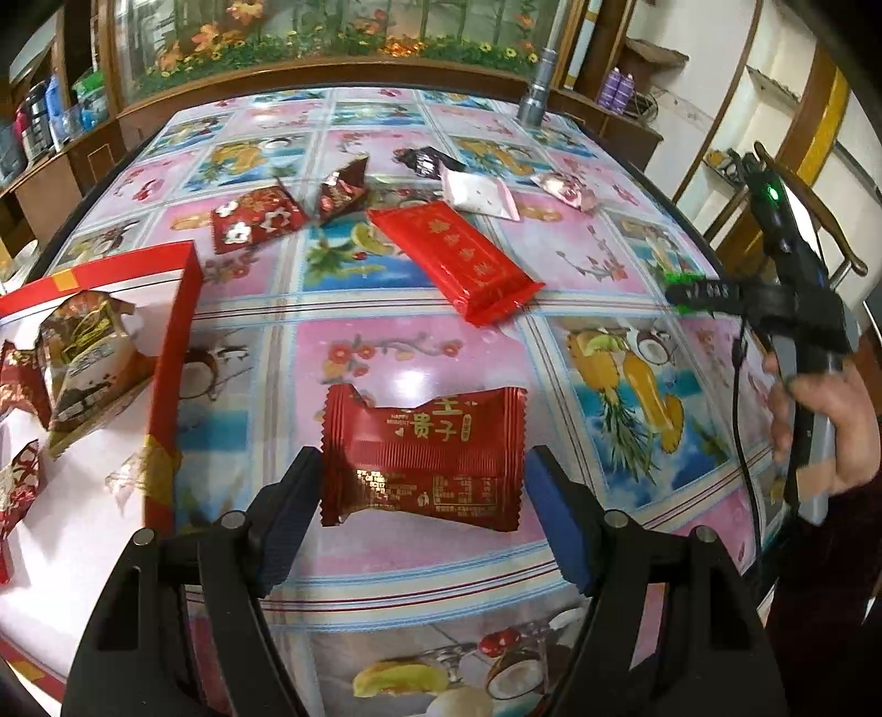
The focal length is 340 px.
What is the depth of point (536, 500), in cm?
10.1
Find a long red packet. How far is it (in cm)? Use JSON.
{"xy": [457, 259], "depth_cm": 19.5}
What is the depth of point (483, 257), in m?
0.201
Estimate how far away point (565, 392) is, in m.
0.172
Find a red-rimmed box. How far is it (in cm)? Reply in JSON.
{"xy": [176, 331], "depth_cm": 13.6}
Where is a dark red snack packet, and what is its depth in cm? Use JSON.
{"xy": [421, 455], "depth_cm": 10.8}
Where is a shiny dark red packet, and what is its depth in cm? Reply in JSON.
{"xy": [342, 187], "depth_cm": 21.6}
